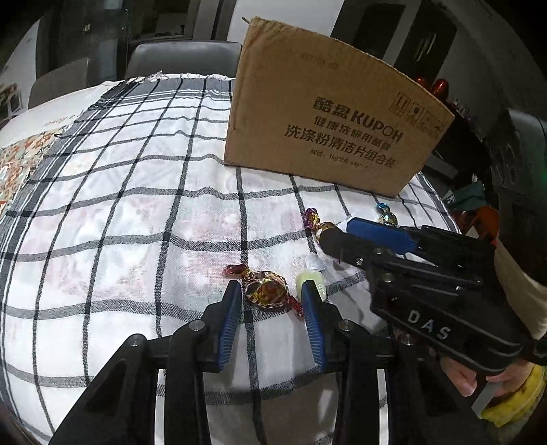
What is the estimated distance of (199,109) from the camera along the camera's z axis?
28.4 cm

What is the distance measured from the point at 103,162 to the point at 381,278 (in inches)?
10.79

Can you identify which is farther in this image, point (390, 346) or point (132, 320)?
point (132, 320)

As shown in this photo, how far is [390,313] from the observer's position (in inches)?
2.59

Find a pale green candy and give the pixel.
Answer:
(308, 276)

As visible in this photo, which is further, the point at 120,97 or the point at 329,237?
the point at 120,97

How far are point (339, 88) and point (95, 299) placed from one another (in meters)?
0.243

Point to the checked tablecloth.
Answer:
[137, 212]

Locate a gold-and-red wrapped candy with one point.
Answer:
(265, 291)

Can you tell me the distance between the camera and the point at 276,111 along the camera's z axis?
0.157 meters

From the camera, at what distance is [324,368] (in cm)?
6.4

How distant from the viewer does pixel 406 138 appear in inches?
6.78

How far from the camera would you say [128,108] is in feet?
0.840

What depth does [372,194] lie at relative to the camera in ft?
0.810

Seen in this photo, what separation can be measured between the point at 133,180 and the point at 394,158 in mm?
274

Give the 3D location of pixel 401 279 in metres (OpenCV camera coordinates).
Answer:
(0.058, 0.021, 0.078)

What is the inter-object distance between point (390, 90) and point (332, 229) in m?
0.139

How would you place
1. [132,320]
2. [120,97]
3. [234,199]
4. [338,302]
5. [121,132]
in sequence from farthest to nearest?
[120,97], [121,132], [234,199], [338,302], [132,320]

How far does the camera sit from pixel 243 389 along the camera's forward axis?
3.86 inches

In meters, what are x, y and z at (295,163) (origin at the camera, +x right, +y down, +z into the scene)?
(0.025, -0.071, 0.207)
